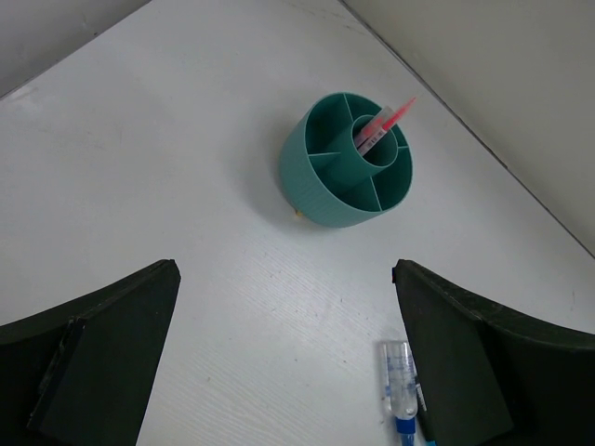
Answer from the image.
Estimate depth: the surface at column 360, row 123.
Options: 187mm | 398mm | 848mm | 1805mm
398mm
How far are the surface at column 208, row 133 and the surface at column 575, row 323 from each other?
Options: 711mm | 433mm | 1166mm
711mm
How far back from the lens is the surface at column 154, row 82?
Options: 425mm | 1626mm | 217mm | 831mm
425mm
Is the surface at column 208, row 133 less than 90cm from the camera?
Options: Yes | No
Yes
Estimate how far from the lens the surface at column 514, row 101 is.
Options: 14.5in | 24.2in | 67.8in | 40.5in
24.2in
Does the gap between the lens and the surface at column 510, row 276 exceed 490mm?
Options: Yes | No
Yes
